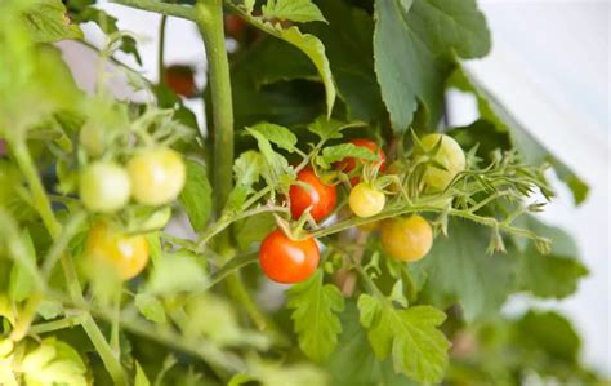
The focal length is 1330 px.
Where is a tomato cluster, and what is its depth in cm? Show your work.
Location: (362, 204)
Opposite edges: (259, 258), (463, 158)
Size in the image = √((463 − 259)² + (258 − 158)²) = 227 px
True size ≈ 10.4 cm
Depth = focal length × true size ÷ size in the image = 1330 × 10.4 ÷ 227 = 60.9 cm
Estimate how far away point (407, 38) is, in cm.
71.6
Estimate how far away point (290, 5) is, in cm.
59.7
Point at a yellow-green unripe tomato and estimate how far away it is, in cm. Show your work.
Location: (156, 176)
Opposite edges: (135, 199), (177, 152)
Size in the image = √((177 − 135)² + (199 − 152)²) = 63 px
True size ≈ 2.2 cm
Depth = focal length × true size ÷ size in the image = 1330 × 2.2 ÷ 63 = 46.4 cm
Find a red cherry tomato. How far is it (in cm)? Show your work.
Location: (288, 257)
Opposite edges: (259, 253), (317, 262)
Size in the image = √((317 − 259)² + (262 − 253)²) = 59 px
True size ≈ 2.7 cm
Depth = focal length × true size ÷ size in the image = 1330 × 2.7 ÷ 59 = 60.9 cm
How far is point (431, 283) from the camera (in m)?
0.753
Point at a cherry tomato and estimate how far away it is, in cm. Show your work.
Location: (117, 251)
Opposite edges: (88, 235), (146, 265)
Size in the image = √((146 − 88)² + (265 − 235)²) = 65 px
True size ≈ 2.4 cm
Depth = focal length × true size ÷ size in the image = 1330 × 2.4 ÷ 65 = 49.1 cm
